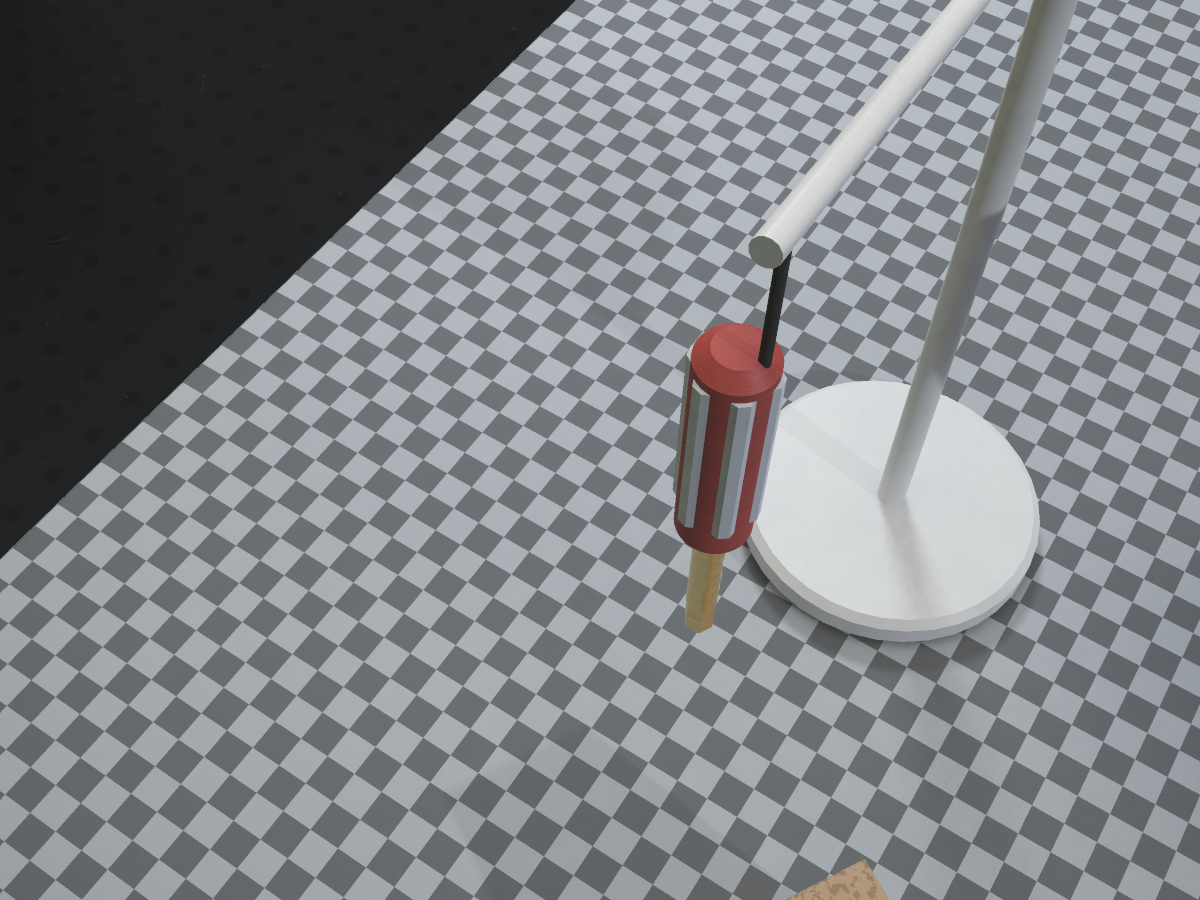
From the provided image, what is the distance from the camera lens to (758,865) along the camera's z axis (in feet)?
1.552

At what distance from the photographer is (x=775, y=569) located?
52.3 centimetres

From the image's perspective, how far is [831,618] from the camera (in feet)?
1.694

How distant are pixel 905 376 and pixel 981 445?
2.00 inches

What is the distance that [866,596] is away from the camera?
51.5cm

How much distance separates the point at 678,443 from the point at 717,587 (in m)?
0.048

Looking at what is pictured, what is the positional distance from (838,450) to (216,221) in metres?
1.281

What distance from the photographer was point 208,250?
1.657 m

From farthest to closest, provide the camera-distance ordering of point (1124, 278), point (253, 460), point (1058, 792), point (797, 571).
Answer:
point (1124, 278), point (253, 460), point (797, 571), point (1058, 792)

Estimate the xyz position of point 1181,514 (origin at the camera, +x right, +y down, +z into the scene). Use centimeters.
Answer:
(22.3, 2.5, 55.3)

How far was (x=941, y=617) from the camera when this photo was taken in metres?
0.511

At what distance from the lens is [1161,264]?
0.627m

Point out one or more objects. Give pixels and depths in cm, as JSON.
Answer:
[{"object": "screwdriver", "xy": [723, 453], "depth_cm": 25.1}]

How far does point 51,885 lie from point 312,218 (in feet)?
4.262

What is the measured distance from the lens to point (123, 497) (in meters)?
0.550

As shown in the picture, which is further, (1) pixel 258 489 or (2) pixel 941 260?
(2) pixel 941 260

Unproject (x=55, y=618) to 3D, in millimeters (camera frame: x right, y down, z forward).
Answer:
(-196, 61, 521)

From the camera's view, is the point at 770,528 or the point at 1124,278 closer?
the point at 770,528
